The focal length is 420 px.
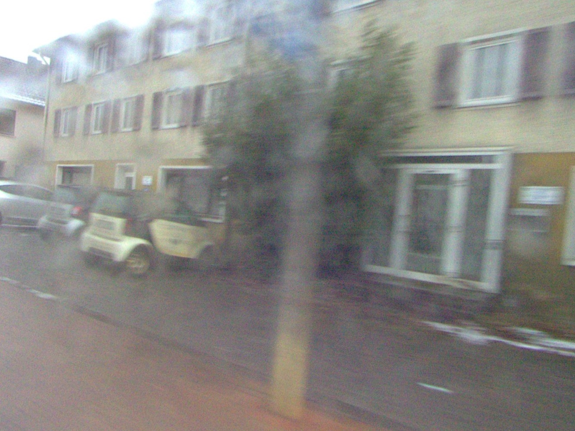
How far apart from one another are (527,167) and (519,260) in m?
1.59

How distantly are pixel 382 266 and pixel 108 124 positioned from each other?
1209 cm

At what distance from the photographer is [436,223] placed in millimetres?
10306

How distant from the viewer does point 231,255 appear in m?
11.9

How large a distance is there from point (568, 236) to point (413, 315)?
3.08m

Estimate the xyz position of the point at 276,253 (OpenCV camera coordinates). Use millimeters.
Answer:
(-229, 710, 8180)

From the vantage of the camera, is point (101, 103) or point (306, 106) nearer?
point (306, 106)

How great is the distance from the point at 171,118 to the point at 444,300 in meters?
10.6

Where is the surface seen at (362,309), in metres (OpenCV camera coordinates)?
(1.21, 1.48, 6.99)

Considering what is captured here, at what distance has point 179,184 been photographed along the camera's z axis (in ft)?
45.7

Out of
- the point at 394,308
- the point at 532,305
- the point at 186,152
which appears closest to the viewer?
the point at 394,308

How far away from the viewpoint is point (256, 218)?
25.5ft

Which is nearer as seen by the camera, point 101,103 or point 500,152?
point 500,152

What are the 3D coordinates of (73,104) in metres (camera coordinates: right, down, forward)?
(-9.35, -4.68, 18.15)

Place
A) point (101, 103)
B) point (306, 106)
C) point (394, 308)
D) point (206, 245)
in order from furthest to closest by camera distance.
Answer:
point (101, 103) > point (206, 245) > point (394, 308) > point (306, 106)

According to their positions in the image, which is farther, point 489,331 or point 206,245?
point 206,245

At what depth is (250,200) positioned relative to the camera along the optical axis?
26.3ft

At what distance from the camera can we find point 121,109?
15.8 meters

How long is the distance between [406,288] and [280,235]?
2.38 meters

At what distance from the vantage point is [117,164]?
15.7 meters

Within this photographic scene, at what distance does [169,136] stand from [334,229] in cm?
818

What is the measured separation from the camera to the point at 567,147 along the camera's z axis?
7.51 meters

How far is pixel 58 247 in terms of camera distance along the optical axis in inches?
398
